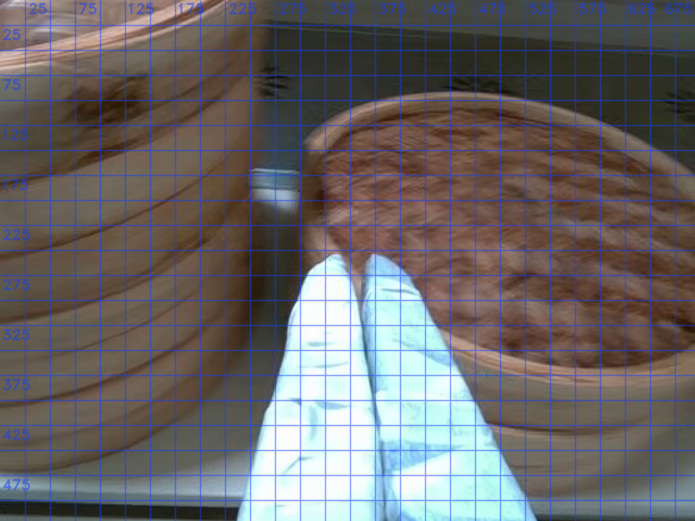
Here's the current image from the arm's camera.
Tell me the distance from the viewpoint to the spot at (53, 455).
approx. 32.7 cm
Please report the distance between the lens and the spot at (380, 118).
approx. 39.2 cm
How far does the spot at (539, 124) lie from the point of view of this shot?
approx. 39.5 cm
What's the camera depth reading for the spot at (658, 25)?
approx. 72.3 cm
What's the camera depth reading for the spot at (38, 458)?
approx. 32.6 cm
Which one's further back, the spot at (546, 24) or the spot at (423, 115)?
the spot at (546, 24)
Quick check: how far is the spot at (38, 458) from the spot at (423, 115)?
approx. 30.5 cm
